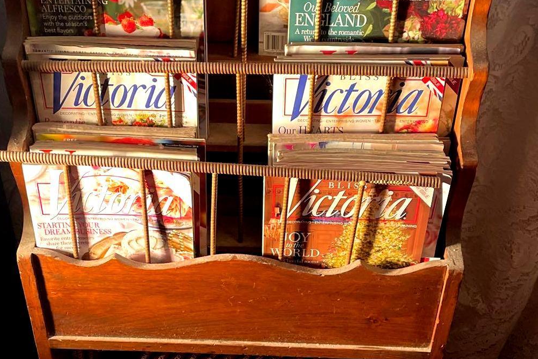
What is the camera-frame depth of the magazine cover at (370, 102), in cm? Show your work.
Edges: (272, 104), (455, 107)
Real size across the line of sight ≈ 28.4 cm
Apparent size = √((455 - 272)² + (107 - 104)²) = 183 px
Focal length ≈ 670 px
Depth = focal length × real size / apparent size = 670 × 28.4 / 183 = 104.0 cm
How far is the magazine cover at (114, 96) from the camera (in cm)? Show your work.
Edges: (33, 98), (200, 101)
Real size across the line of sight ≈ 26.2 cm
Apparent size = √((200 - 33)² + (101 - 98)²) = 167 px
Depth = focal length × real size / apparent size = 670 × 26.2 / 167 = 105.1 cm
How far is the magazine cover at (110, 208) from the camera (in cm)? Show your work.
Edges: (28, 207), (195, 216)
Real size across the line of sight ≈ 27.8 cm
Apparent size = √((195 - 28)² + (216 - 207)²) = 167 px
Depth = focal length × real size / apparent size = 670 × 27.8 / 167 = 111.5 cm
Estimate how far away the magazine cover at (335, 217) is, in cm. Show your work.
Edges: (262, 220), (438, 231)
Real size across the line of sight ≈ 28.8 cm
Apparent size = √((438 - 262)² + (231 - 220)²) = 176 px
Depth = focal length × real size / apparent size = 670 × 28.8 / 176 = 109.6 cm
